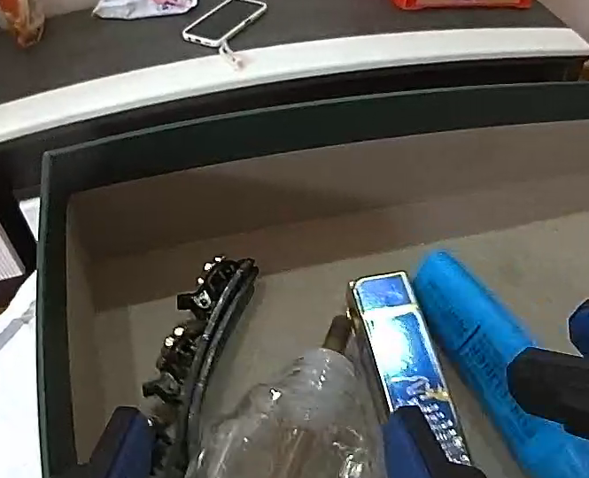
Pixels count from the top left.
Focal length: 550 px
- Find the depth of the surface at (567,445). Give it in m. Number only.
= 0.129
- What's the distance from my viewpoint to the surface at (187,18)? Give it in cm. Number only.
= 90.9
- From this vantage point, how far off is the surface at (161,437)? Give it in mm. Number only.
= 141
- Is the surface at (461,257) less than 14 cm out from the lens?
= no
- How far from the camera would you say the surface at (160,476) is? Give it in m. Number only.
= 0.132
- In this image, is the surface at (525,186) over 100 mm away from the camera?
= yes
